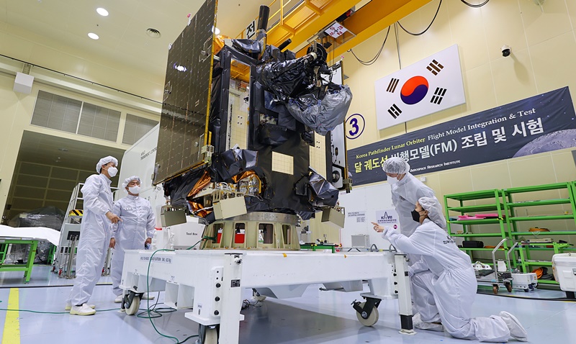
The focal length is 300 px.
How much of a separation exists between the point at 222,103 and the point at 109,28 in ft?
30.5

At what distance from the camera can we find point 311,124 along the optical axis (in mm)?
2652

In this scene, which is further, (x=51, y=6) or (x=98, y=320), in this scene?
(x=51, y=6)

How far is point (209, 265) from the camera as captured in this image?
1.57 m

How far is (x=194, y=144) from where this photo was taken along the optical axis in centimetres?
256

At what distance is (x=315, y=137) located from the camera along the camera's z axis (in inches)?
128

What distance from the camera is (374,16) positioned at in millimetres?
5887

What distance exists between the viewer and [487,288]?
492 centimetres

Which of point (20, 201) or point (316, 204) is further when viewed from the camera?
point (20, 201)

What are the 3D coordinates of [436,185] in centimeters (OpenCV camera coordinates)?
(342, 31, 694)

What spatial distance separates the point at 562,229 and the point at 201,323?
649 centimetres

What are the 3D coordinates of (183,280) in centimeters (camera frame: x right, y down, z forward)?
(-63, 65, 180)

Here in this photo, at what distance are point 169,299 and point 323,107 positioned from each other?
1845 millimetres

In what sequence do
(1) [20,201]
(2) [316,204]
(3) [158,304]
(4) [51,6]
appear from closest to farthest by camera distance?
(2) [316,204]
(3) [158,304]
(4) [51,6]
(1) [20,201]

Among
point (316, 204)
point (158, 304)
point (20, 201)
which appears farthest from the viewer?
point (20, 201)

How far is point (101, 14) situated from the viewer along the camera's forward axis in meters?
8.85

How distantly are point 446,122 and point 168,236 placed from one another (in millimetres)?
6596

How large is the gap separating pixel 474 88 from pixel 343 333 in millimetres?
6546

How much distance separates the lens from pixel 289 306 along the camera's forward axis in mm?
3428

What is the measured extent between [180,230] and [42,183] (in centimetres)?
1347

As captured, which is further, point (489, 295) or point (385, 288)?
point (489, 295)

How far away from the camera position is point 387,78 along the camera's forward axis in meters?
8.34

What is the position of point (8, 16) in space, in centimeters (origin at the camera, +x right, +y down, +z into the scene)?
(-861, -480, 929)
